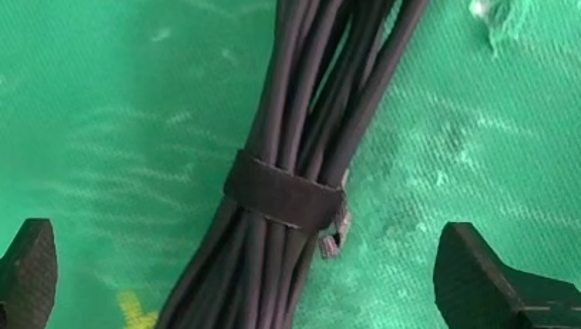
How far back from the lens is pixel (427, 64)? 17.5 cm
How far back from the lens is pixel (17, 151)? 16.9 cm
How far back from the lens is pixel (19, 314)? 12.1 cm
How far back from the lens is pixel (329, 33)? 15.2 cm
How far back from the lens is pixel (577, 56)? 17.7 cm
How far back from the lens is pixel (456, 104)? 17.7 cm
